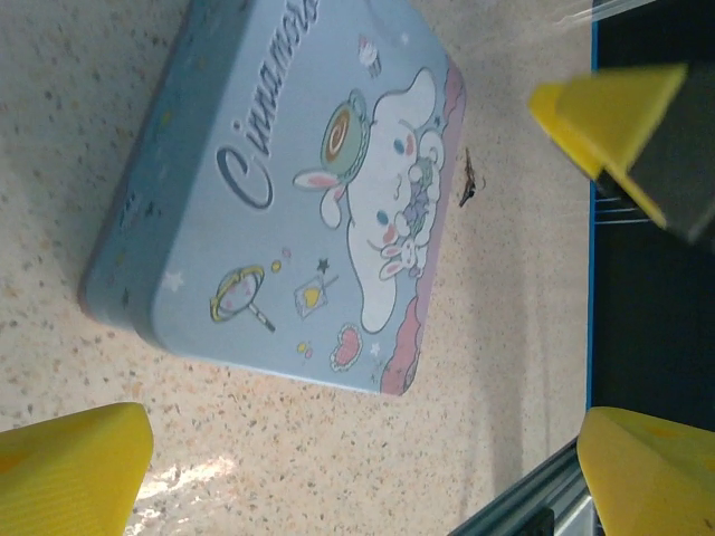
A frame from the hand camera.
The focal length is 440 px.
[request] How far does the padlock at (469, 182) lie from the point of view of this shot? Answer in a sentence.
[reply] The estimated depth of the padlock at (469, 182) from the camera is 15.3 inches.
[request] Could you figure out which of the surface at (679, 149) and the surface at (429, 418) is farther away? Answer in a sentence.
[reply] Out of the surface at (679, 149) and the surface at (429, 418), the one further from the camera is the surface at (429, 418).
[request] Looking at this photo, what's the depth of the surface at (599, 109)? Answer in a sentence.
[reply] Seen from the camera, the surface at (599, 109) lies at a depth of 6.1 inches.
[request] Please compute the straight-line distance between the surface at (679, 149) and the surface at (294, 487). Answer in a sentence.
[reply] The 3D distance between the surface at (679, 149) and the surface at (294, 487) comes to 9.5 inches.
